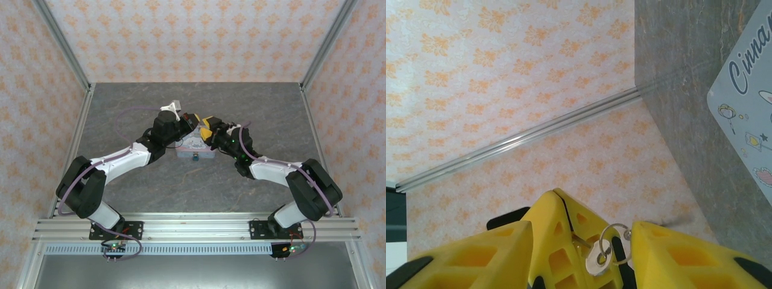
The gripper's remaining advance to be level with the tin near column 748, row 114 is 85 mm.
The tool-frame vertical offset from the gripper line to the key near column 597, row 262 comes out to 27 mm down.
According to the wrist camera, the tin near column 748, row 114 sits relative to the claw's center line at 19 mm up.
Depth-wise, along the approach, the key near column 597, row 262 lies in front of the fingers by 6 mm.
To line up with the tin near column 748, row 114, the gripper must shift right.
